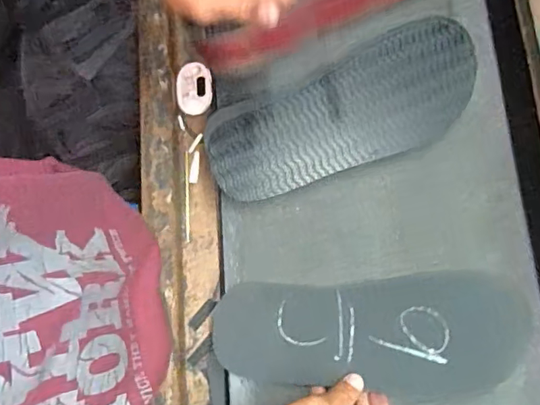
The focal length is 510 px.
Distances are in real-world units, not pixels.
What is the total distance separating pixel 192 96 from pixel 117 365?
1.022 feet

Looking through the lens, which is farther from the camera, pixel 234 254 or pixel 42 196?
pixel 234 254

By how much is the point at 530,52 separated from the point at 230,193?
30.2 centimetres

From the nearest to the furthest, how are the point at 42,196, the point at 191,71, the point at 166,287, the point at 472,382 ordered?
the point at 42,196, the point at 472,382, the point at 166,287, the point at 191,71

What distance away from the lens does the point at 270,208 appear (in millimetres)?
513

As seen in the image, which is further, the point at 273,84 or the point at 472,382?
the point at 273,84

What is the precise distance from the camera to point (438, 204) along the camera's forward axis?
50.4 cm

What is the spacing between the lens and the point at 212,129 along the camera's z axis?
1.661 feet

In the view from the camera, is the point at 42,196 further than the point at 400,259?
No

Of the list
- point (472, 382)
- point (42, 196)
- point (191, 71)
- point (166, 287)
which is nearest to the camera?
point (42, 196)

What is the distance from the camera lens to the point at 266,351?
476mm

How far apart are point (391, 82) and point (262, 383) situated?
1.049 ft

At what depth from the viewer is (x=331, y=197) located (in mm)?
515

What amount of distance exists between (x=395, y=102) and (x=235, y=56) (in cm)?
19.8

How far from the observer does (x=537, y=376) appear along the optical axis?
18.29 inches

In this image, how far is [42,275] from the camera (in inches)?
13.81

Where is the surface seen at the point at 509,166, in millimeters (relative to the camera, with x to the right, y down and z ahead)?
(245, -37, 512)

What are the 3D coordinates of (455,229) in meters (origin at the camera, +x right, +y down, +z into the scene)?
(0.184, 0.027, 0.499)

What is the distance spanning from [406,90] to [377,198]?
0.371ft

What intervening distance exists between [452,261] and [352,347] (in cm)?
13.0

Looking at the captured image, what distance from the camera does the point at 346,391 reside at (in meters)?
0.43

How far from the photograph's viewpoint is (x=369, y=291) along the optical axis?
1.593ft

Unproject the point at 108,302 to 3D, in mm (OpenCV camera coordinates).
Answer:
(-131, 81, 416)
